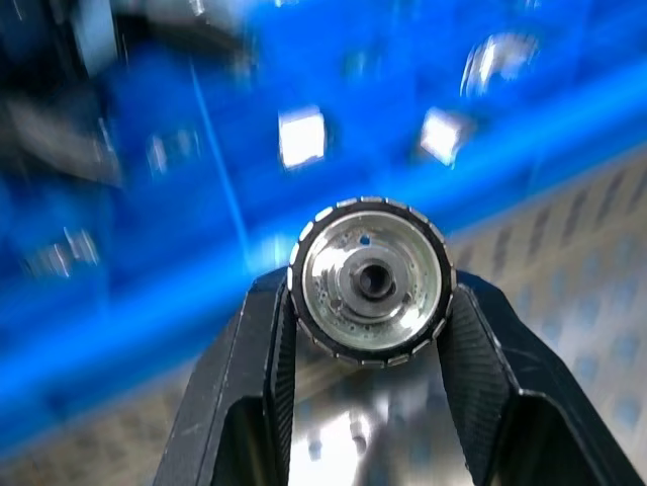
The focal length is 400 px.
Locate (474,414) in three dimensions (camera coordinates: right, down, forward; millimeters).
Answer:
(28, 30, 70)

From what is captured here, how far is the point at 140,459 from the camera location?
0.128 metres

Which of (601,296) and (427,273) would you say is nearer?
(427,273)

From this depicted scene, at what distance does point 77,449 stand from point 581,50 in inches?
10.74

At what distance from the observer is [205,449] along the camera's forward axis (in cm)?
5.4

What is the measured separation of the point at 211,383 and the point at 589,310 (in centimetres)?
13.4

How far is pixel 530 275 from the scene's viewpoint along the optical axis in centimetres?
14.4

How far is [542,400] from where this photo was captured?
0.190 feet

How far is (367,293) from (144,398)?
96 mm

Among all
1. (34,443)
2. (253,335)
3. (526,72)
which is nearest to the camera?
(253,335)

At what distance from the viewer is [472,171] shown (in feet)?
0.395

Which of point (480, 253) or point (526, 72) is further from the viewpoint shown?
point (526, 72)

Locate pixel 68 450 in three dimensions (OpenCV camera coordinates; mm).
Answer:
(-85, 69, 133)

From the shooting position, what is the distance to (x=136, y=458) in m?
0.129

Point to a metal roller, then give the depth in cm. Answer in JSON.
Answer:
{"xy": [371, 281], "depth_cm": 8.4}

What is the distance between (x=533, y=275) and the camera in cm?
14.4

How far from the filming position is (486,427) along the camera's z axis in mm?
65

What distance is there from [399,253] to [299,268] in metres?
0.022
